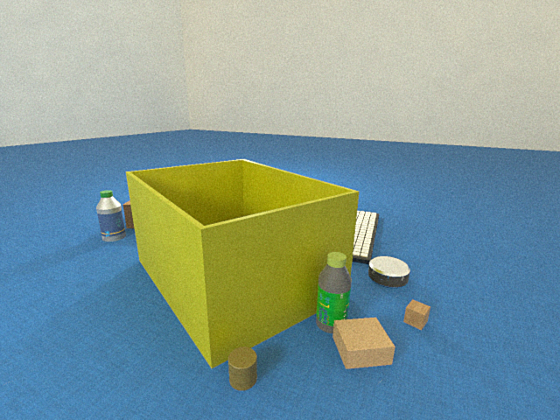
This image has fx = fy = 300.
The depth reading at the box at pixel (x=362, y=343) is 44.8 cm.
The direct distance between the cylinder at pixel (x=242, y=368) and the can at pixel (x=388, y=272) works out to 37.5 cm.
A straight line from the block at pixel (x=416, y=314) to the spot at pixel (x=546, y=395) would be 18.2 cm long.
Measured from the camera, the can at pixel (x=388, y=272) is 63.9 cm away.
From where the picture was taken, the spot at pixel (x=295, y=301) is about 51.8 cm away.
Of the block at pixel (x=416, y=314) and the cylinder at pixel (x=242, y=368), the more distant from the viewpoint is the block.
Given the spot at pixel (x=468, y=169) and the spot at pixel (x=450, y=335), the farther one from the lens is the spot at pixel (x=468, y=169).
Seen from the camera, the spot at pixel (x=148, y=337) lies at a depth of 50.1 cm.
